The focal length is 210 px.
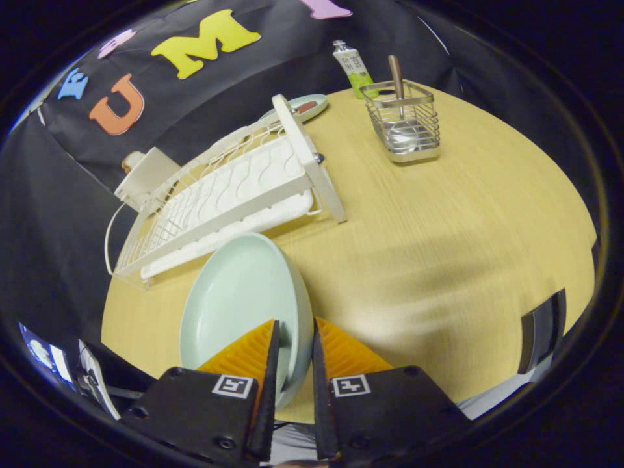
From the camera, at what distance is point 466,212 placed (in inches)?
6.63

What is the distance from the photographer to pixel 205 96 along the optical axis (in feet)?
1.684

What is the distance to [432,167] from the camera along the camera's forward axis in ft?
0.718

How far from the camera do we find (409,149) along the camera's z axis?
0.215m

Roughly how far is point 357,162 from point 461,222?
0.174 metres

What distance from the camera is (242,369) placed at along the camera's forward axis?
0.247 ft

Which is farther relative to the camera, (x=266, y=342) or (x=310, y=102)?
(x=310, y=102)

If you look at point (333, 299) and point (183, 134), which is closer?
point (333, 299)

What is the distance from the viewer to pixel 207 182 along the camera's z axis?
42.3cm

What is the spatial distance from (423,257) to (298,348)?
134 millimetres

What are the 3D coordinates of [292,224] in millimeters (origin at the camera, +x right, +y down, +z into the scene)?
(-24, -13, 252)

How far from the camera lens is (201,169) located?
1.824 ft

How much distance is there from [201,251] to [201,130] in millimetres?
688

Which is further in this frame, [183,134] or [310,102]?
[183,134]

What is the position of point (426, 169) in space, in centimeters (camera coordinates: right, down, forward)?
(14.3, -9.1, 22.1)

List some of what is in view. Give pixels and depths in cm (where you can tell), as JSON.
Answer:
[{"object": "light wooden desk", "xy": [447, 260], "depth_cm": 15.4}, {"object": "white wire dish rack", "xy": [226, 195]}, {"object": "wooden-handled metal spoon", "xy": [397, 77]}]

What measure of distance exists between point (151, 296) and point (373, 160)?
0.461 metres

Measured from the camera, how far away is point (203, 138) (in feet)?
2.193
